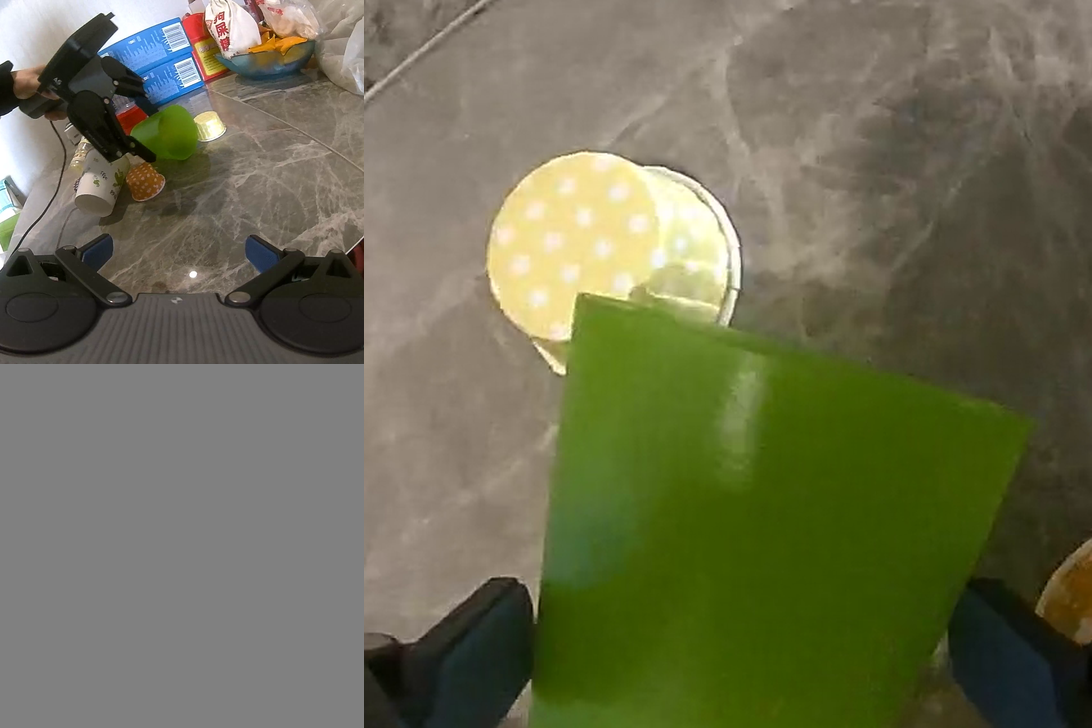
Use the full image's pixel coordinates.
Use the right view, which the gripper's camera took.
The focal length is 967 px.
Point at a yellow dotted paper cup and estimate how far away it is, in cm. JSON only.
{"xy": [608, 249], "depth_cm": 17.7}
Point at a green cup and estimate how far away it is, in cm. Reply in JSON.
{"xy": [765, 585], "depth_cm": 11.6}
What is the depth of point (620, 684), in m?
0.123
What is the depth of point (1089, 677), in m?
0.102
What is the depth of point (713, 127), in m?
0.202
